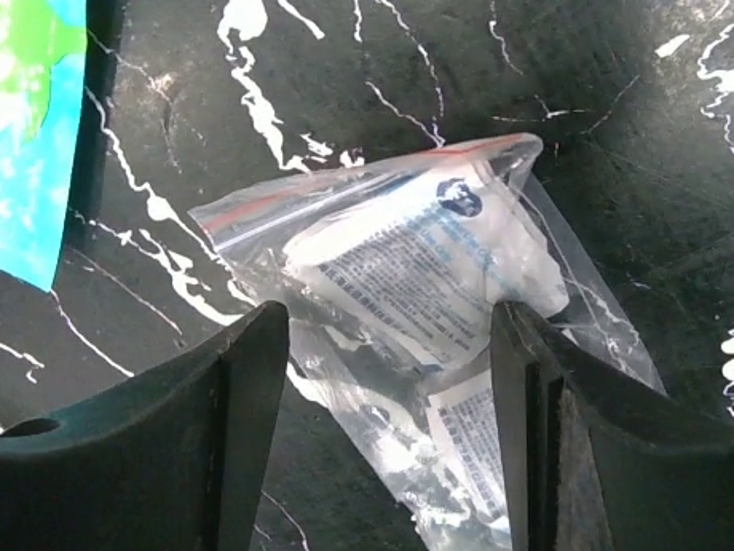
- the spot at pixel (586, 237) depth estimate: 13.8 cm
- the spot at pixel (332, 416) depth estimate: 18.7 cm
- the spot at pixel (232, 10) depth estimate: 13.1 cm
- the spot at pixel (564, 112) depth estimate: 12.5 cm
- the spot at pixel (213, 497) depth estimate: 9.8 cm
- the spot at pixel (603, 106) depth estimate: 12.2 cm
